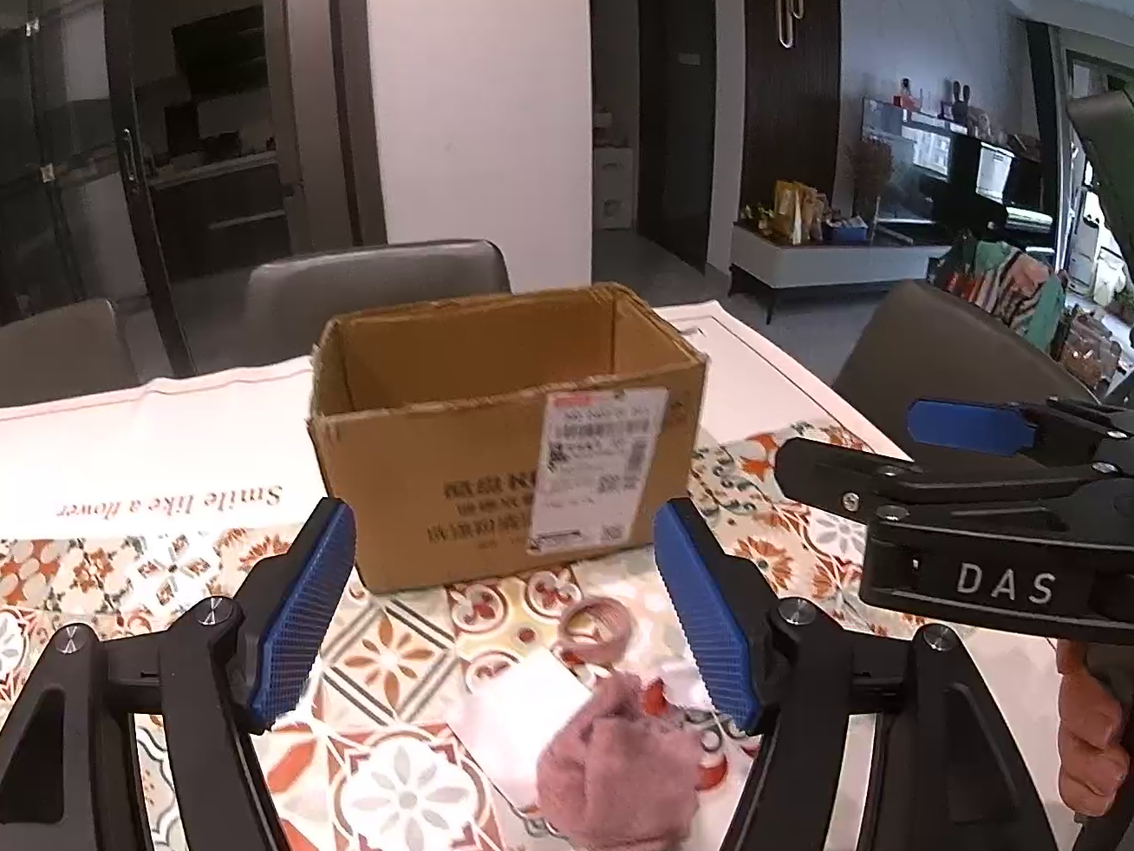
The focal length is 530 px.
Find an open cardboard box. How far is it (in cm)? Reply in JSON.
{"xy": [511, 439], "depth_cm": 29.4}
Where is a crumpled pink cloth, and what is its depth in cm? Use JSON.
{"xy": [620, 777], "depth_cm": 19.9}
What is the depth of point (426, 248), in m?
0.696
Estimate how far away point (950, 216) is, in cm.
249.2
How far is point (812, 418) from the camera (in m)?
0.491
